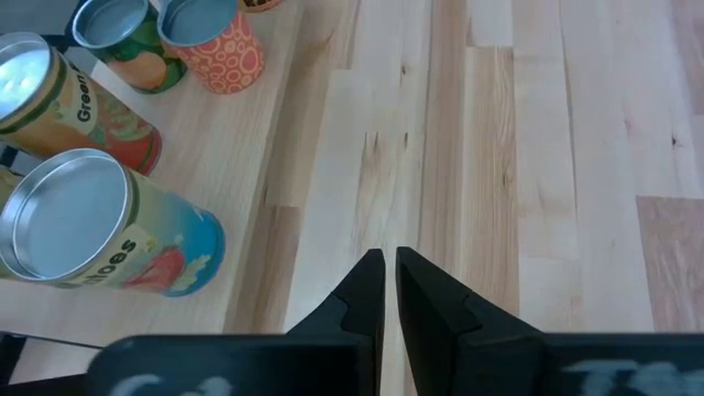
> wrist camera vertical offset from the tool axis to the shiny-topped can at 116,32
To line the gripper up with the shiny-topped can at 116,32 in its own frame, it must move 87 millimetres up.
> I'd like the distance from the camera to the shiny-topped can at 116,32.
The distance from the camera to the shiny-topped can at 116,32 is 282 millimetres.
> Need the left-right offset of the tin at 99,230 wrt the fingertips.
Measured left/right from the fingertips, the tin at 99,230 sits 136 millimetres left.
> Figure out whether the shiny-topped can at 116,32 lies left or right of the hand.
To line up with the shiny-topped can at 116,32, the gripper must shift left.
